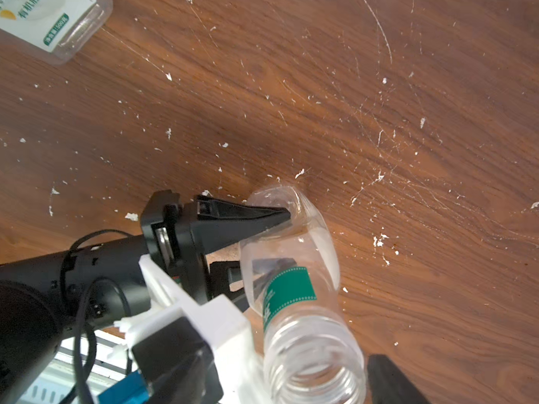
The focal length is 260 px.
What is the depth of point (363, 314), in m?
0.323
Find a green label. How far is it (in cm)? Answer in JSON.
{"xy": [61, 22], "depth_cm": 21.4}
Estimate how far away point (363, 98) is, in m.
0.274
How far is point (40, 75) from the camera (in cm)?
24.9
